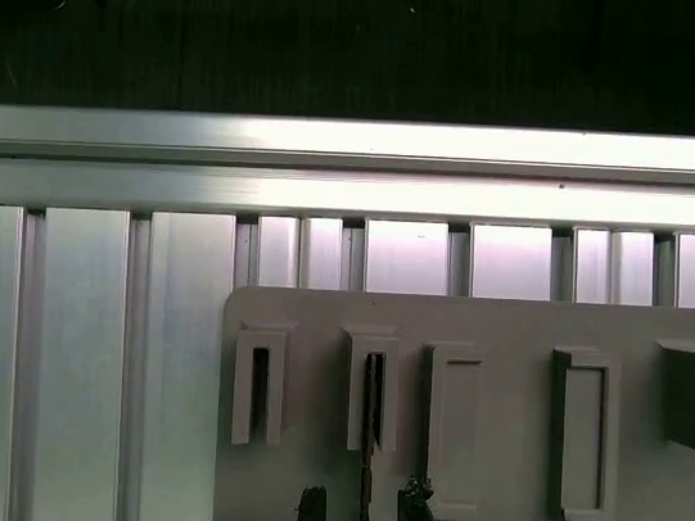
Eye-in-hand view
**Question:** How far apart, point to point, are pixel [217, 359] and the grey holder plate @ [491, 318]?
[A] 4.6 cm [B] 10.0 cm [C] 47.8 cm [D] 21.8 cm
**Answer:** [B] 10.0 cm

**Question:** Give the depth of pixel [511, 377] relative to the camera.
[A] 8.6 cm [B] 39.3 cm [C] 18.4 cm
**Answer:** [C] 18.4 cm

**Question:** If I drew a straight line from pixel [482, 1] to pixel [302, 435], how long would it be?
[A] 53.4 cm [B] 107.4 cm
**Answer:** [B] 107.4 cm

